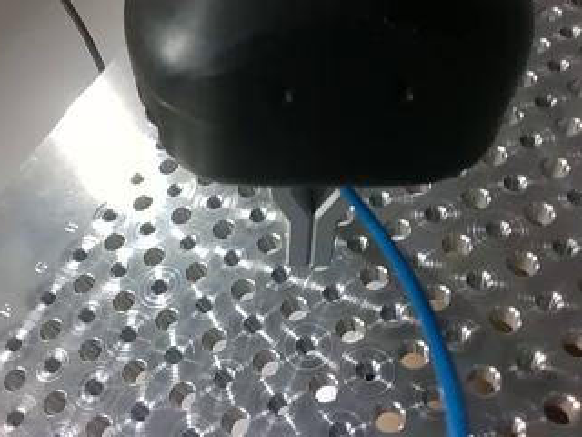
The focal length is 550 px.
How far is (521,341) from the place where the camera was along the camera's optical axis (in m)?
0.16

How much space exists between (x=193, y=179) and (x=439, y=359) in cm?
11.9

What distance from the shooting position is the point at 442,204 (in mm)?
192

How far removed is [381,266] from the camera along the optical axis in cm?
18.4

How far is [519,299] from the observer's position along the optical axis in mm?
168

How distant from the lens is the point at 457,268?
17.8 cm

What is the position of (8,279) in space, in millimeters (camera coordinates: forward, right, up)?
(215, -112, -24)

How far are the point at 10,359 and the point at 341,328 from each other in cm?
11.9

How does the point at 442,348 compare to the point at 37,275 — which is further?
the point at 37,275

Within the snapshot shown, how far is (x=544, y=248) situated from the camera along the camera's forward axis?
17.5cm

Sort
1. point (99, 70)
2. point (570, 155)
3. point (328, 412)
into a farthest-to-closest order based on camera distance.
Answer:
1. point (99, 70)
2. point (570, 155)
3. point (328, 412)

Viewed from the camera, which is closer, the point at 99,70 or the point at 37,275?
the point at 37,275

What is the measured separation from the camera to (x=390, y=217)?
0.634 ft

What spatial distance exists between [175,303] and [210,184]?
0.05 m

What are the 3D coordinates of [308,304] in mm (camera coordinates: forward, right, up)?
(182, 6, -29)

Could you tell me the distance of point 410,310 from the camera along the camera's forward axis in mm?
173

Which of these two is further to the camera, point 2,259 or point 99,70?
point 99,70

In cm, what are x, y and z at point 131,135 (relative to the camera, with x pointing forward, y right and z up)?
(24.7, -7.2, 3.7)

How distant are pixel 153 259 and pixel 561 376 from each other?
0.14m

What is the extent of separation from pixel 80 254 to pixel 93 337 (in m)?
0.04

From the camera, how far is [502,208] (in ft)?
0.61

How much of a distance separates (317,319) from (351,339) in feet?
0.04

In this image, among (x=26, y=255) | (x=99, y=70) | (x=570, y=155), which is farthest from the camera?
(x=99, y=70)
